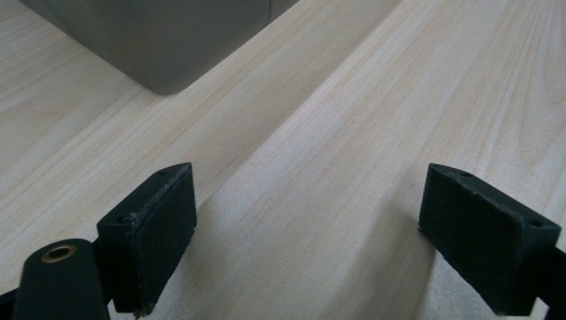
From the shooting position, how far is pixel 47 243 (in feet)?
0.329

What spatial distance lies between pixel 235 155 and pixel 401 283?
76 mm

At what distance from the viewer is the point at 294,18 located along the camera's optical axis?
15.8 cm

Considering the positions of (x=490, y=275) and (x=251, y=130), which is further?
(x=251, y=130)

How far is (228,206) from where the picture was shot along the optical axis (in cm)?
10.7

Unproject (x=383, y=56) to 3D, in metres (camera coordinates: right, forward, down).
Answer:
(0.050, 0.145, -0.052)

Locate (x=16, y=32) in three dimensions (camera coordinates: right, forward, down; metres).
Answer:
(-0.138, 0.150, -0.066)

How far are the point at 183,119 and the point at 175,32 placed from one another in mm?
35

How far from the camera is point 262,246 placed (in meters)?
0.101

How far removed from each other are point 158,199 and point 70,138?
8.0 centimetres

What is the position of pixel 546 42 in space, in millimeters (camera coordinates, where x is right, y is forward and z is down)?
(137, 150, -62)

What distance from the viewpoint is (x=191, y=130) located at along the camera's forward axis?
0.403 ft

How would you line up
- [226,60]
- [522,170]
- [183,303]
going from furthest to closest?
[226,60]
[522,170]
[183,303]

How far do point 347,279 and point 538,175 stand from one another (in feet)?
0.290

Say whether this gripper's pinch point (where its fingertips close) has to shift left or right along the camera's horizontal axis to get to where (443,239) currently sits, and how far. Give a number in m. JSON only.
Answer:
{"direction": "right", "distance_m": 0.035}

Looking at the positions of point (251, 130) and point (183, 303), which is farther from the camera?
point (251, 130)

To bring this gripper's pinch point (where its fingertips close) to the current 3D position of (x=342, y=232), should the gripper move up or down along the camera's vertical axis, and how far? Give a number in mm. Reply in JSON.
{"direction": "down", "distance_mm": 18}

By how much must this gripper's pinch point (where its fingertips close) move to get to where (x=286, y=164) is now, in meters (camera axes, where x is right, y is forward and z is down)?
(-0.008, 0.002, -0.006)

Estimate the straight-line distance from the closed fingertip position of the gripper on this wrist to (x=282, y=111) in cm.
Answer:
3.4

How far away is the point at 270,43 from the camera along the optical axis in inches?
5.84

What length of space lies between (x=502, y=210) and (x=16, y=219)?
0.150 m

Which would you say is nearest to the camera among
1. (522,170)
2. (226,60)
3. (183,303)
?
(183,303)

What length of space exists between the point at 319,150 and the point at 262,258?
0.158 feet

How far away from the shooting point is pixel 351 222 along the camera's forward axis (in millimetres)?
105

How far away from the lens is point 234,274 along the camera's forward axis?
96mm

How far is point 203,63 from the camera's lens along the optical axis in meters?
0.130

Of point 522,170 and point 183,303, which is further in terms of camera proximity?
point 522,170
